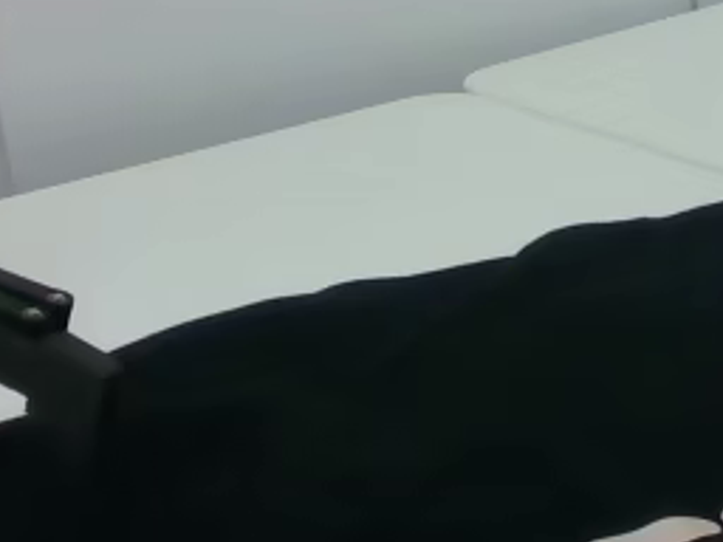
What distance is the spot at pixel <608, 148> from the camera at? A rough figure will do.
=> Roughly 29 inches.
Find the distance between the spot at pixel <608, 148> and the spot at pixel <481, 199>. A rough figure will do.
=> Roughly 3 inches.
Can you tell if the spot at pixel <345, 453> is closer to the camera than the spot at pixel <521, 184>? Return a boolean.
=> True
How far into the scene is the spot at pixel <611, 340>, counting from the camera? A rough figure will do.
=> Roughly 21 inches.
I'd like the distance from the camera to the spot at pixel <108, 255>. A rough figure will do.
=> Roughly 27 inches.
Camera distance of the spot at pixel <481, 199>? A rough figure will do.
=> Roughly 27 inches.
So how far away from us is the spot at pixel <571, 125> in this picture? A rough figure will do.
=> Roughly 30 inches.
